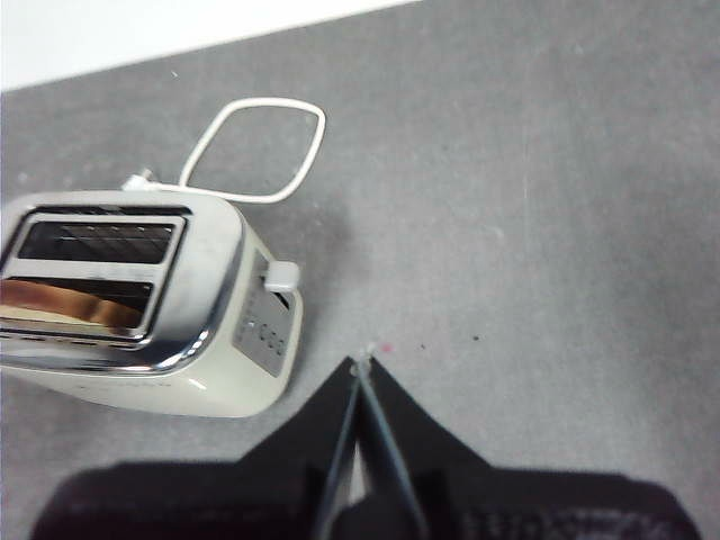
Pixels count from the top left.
**How far is pixel 151,428 from where the picture was taken? Use mm. Roughly is fine. Return JSON.**
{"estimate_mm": 518}

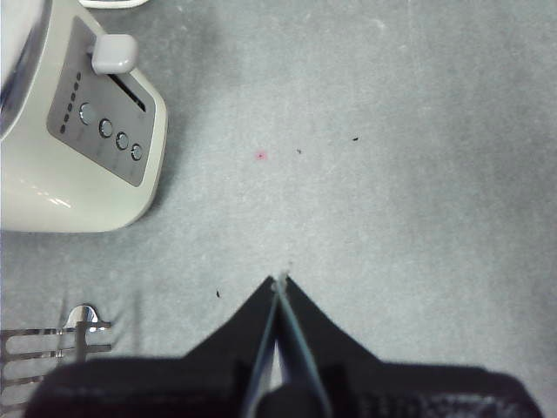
**How far is pixel 118,218 from where the picture was taken? Use mm. Roughly is fine. Return JSON.**
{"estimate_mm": 329}

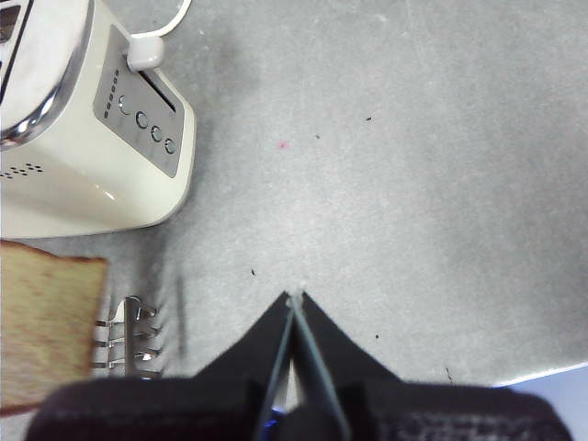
**How far is pixel 320,229 from where the picture was taken? Use mm. Roughly is fine. Return JSON.**
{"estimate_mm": 373}

